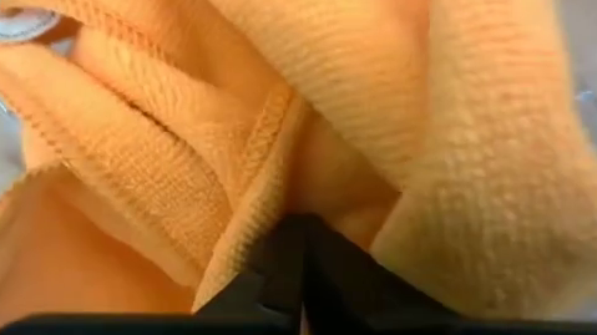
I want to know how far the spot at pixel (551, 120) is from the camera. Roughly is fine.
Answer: The depth is 8 cm.
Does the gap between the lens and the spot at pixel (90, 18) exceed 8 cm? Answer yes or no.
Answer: Yes.
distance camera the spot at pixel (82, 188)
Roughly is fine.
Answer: It's 10 cm away.
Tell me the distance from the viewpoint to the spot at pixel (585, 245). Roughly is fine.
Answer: Looks like 8 cm.
